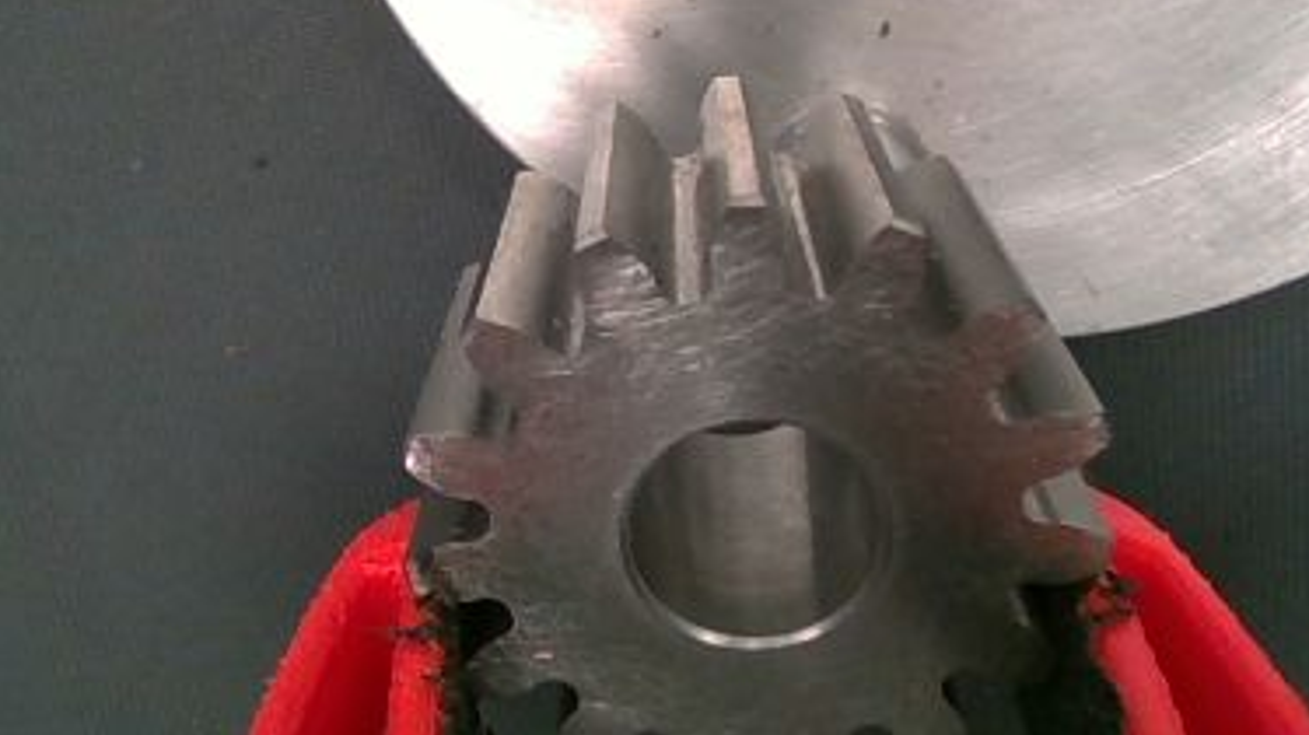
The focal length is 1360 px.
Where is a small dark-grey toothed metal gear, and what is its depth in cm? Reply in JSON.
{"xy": [796, 344], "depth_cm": 7.4}
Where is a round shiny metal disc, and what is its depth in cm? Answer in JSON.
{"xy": [1198, 75], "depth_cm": 12.9}
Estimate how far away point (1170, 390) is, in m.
0.145
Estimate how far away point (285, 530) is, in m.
0.156
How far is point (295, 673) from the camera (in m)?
0.074
